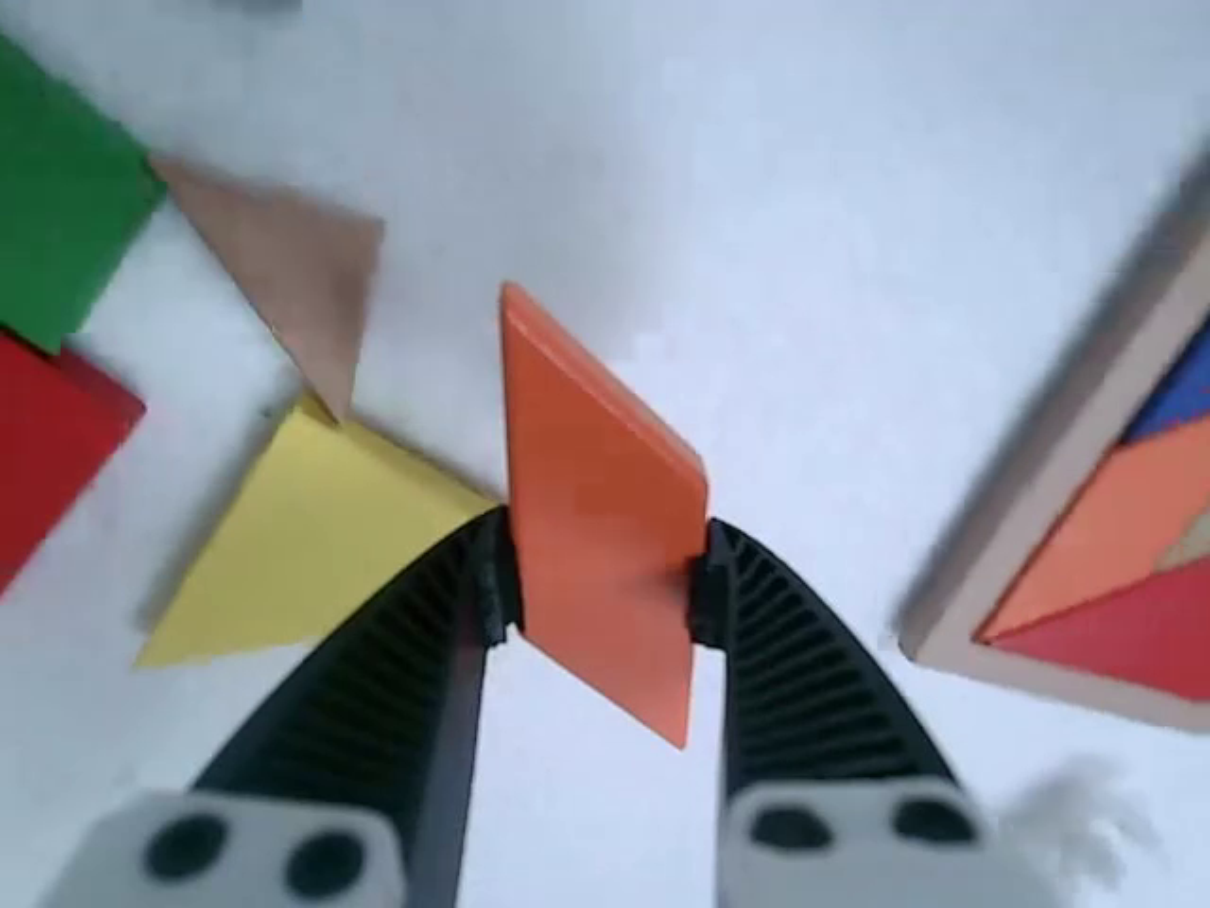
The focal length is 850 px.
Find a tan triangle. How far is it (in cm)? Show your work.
Position in the image: (286, 265)
Opposite edges: (243, 292), (353, 212)
Size in the image = √((353 - 243)² + (292 - 212)²) = 136 px
Actual size ≈ 2.1 cm
Distance from the camera = focal length × actual size / size in the image = 850 × 2.1 / 136 = 13.1 cm
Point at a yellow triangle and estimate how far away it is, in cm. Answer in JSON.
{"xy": [305, 540], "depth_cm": 15.2}
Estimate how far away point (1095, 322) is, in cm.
15.9
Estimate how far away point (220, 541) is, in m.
0.150
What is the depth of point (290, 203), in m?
0.127
